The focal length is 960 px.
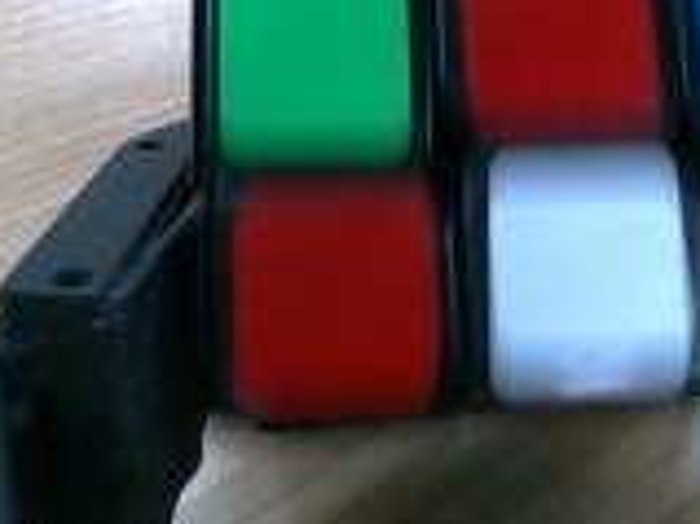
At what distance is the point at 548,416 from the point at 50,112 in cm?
8.5

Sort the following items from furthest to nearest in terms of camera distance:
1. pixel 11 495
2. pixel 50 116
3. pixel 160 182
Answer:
pixel 50 116 → pixel 160 182 → pixel 11 495

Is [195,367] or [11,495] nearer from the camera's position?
[11,495]

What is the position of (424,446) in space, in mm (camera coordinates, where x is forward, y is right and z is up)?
(120, 10, -22)

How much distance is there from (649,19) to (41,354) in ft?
0.18

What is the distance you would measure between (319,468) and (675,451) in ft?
0.14

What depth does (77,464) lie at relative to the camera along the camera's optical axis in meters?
0.08

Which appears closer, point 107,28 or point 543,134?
point 543,134

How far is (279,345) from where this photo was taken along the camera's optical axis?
0.07 m

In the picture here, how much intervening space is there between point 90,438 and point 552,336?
39mm

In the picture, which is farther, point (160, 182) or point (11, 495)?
point (160, 182)

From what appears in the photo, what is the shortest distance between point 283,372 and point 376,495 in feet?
0.15

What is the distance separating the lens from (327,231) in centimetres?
7.5

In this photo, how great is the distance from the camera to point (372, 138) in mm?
76

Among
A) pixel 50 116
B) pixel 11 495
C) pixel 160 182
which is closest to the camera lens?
pixel 11 495

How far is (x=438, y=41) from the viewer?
3.16 inches

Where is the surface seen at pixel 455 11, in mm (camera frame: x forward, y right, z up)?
(79, 9, 21)

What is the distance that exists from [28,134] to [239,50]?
0.08 meters

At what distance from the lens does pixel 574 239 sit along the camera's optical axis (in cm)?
8.0

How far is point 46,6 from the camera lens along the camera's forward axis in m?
0.16

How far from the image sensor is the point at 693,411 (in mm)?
121

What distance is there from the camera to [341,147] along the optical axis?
7.6cm

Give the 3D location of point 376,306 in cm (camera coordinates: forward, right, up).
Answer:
(7.5, 0.2, -0.3)
